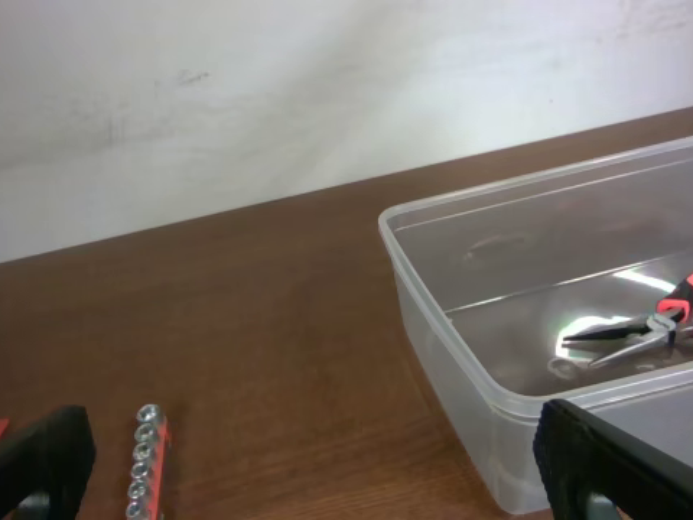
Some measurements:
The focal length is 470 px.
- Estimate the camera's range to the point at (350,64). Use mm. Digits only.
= 566
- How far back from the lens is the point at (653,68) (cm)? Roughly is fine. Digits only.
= 66
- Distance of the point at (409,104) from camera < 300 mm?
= no
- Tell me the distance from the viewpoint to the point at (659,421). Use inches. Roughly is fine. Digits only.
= 8
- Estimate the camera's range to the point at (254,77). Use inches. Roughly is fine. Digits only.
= 22
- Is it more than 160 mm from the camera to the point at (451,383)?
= yes
